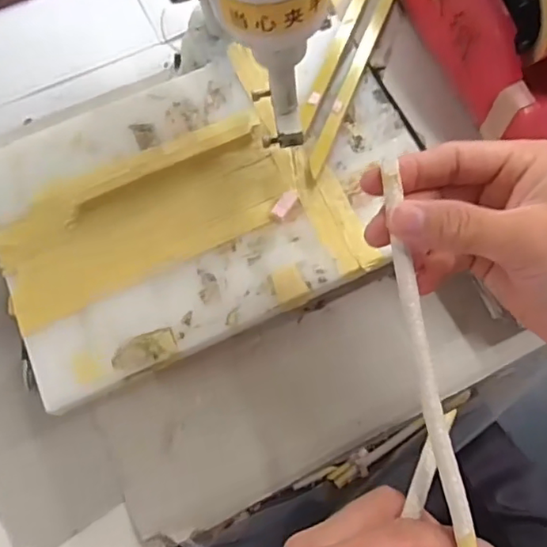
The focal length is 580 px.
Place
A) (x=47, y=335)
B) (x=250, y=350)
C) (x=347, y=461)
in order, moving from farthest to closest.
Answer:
(x=347, y=461)
(x=250, y=350)
(x=47, y=335)

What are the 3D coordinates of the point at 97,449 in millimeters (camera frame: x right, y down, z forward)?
(-121, 123, 422)

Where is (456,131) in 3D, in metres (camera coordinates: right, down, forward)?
(0.136, -0.105, 0.411)

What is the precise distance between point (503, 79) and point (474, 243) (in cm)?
17.3

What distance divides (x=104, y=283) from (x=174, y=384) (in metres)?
0.088

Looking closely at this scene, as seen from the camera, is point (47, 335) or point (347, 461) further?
point (347, 461)

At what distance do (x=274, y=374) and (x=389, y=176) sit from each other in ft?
0.701

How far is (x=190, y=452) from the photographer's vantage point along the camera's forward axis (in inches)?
16.27

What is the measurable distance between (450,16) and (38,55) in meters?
0.368

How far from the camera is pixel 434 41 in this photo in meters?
0.410

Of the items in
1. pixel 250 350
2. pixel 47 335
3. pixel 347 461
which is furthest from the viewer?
pixel 347 461

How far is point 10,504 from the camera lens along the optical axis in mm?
418

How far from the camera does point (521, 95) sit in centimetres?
35.3

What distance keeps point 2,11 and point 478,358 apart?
0.514 meters

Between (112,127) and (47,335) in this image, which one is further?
(112,127)

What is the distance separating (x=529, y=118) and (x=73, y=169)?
1.033 ft

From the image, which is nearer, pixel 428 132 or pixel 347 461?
pixel 428 132

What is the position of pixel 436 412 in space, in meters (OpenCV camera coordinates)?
(0.075, 0.063, 0.259)

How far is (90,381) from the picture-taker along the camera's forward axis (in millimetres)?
380

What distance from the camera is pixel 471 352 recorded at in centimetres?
42.2

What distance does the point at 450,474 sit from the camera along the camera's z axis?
0.256m

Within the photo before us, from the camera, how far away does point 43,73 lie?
21.05 inches

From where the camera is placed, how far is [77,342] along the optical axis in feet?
1.272
